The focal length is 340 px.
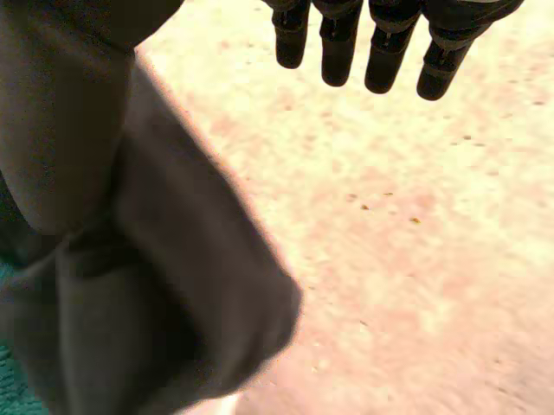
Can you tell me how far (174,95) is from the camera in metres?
0.555

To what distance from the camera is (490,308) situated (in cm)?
48.1

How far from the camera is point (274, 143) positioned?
1.742 ft

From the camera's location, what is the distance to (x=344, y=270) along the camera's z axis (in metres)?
0.509

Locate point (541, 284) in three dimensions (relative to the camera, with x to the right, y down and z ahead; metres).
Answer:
(0.376, 0.113, 0.474)

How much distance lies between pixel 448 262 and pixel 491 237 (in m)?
0.069

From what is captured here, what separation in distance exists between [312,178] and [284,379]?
30.6 cm

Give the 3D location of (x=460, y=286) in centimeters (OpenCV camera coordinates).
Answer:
(26.9, 11.8, 48.7)

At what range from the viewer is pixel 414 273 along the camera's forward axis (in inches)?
19.53

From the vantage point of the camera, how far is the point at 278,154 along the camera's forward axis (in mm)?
529

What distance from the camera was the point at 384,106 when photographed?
1.683ft

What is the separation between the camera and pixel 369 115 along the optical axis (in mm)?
515

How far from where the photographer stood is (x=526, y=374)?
0.471 m

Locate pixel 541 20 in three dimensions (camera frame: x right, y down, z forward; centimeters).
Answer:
(38.8, -26.8, 49.2)

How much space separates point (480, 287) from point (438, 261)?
6.8 centimetres

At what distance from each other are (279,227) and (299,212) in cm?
3.9

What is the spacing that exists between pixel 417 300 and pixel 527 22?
17.16 inches

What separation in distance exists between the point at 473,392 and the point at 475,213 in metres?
0.256
